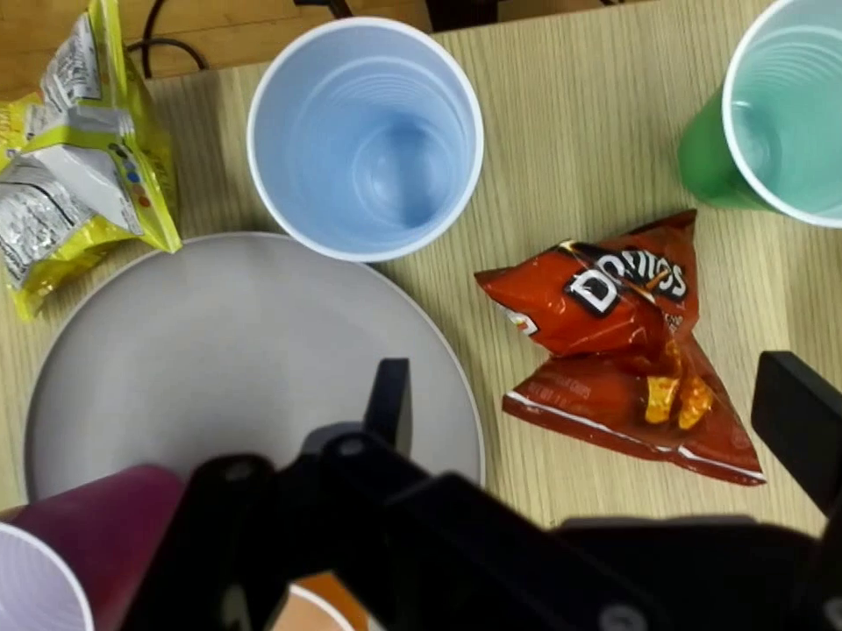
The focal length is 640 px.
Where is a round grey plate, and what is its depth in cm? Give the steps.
Pixel: (217, 353)
Opposite edges: (41, 369), (452, 354)
Size in the image = √((452 - 41)² + (369 - 354)²) = 411 px
Physical size ≈ 23.9 cm
Distance = focal length · physical size / size in the image = 640 · 23.9 / 411 = 37.2 cm
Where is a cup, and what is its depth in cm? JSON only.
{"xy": [825, 138], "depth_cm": 31.0}
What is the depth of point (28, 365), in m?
0.38
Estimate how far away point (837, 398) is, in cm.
13.1
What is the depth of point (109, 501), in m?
0.32
